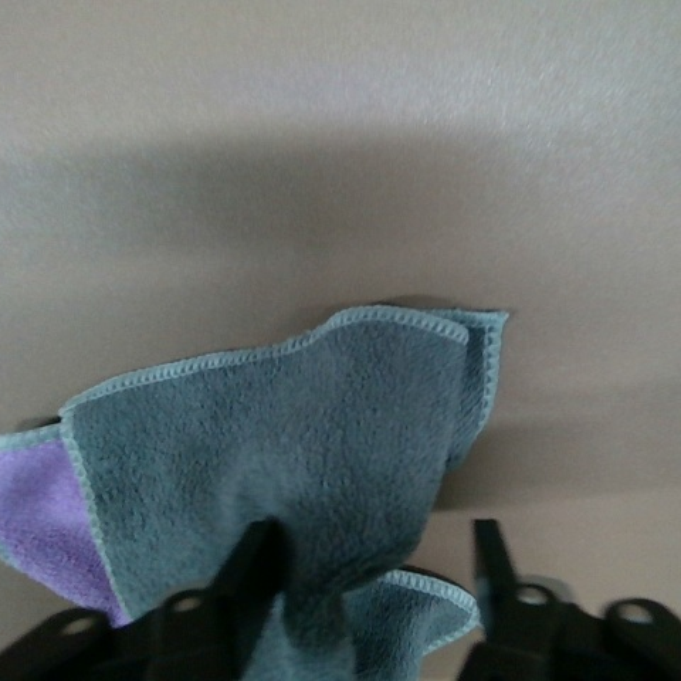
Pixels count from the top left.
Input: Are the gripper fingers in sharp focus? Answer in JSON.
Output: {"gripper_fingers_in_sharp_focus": false}
Input: What horizontal-and-vertical displacement aligns the gripper with the towel at 309,454, in cm? Write numbers in words.
Output: Two centimetres left / three centimetres up
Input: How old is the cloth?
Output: Can't tell from the photo.
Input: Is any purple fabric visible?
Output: Yes, at the left.
Input: What depth would a depth sensor at the camera report for the towel at 309,454, in cm? Write numbers in words.
Output: Fifteen centimetres
